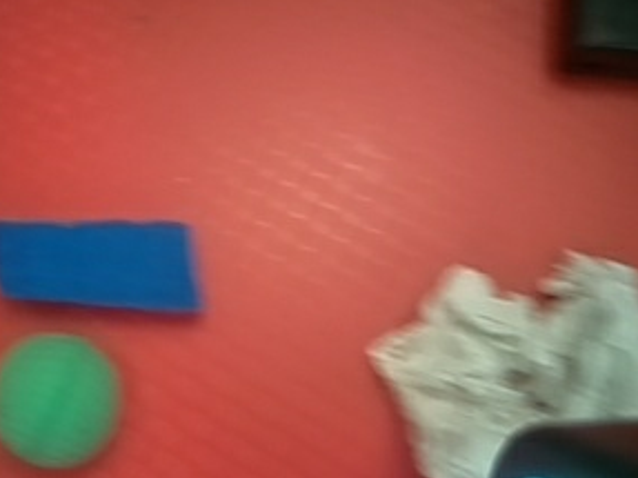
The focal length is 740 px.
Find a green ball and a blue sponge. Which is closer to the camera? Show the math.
Green ball: pixel (56, 385), depth ≈ 21.3 cm
Blue sponge: pixel (90, 263), depth ≈ 25.0 cm
Compare the depths: 21.3 < 25.0
Closer: green ball
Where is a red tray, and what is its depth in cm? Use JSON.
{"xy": [254, 16], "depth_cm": 27.1}
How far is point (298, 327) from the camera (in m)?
0.251
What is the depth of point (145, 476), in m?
0.246
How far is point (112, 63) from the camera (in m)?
0.271
